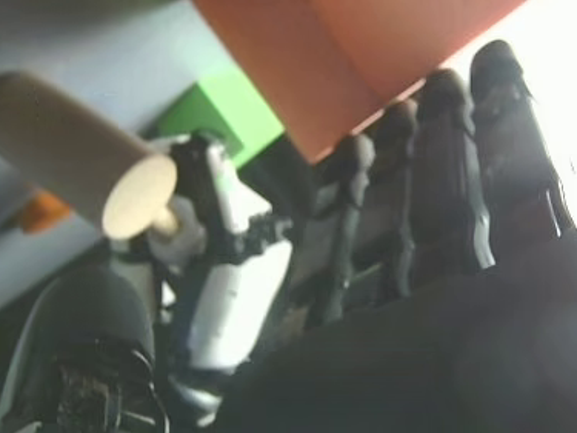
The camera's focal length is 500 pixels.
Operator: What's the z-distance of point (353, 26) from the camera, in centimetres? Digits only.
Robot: 16.9
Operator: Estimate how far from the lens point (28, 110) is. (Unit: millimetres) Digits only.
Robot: 215
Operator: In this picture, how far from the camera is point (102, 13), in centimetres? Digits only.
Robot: 22.6
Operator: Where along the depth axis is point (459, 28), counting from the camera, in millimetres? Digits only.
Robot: 173
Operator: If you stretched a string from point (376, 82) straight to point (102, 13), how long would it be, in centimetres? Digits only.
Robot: 12.9
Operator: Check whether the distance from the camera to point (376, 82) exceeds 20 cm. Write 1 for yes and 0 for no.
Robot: 0
